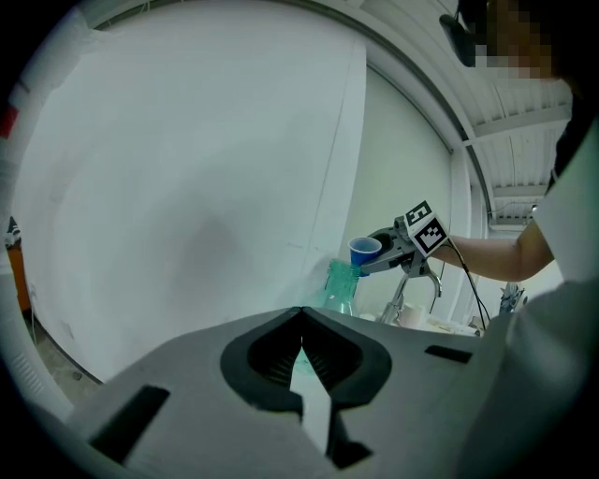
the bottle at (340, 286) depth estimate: 24.9 centimetres
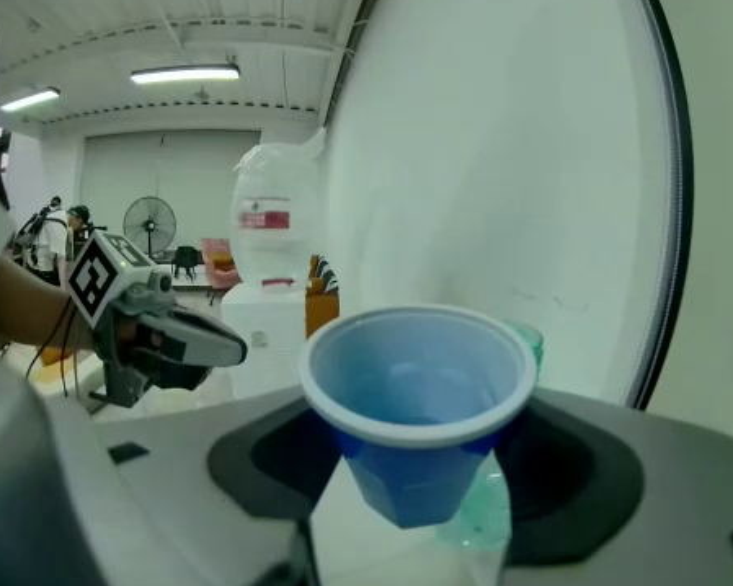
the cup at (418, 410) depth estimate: 12.2 centimetres
